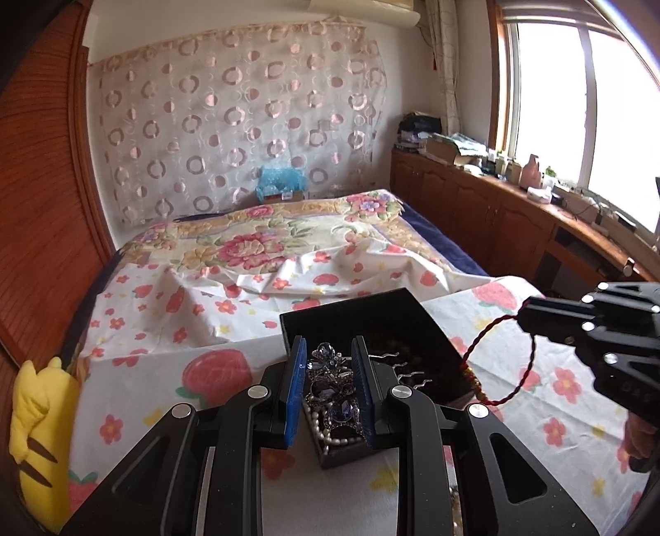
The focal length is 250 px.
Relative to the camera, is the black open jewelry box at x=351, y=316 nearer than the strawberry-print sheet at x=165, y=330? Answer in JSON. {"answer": true}
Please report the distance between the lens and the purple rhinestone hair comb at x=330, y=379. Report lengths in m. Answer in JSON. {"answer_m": 0.127}
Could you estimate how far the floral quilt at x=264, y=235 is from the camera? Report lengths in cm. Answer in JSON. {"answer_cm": 107.5}
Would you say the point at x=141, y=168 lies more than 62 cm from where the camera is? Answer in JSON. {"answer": true}
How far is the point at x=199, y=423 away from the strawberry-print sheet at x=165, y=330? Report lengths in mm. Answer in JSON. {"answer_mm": 598}
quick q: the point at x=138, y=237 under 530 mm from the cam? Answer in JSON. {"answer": false}
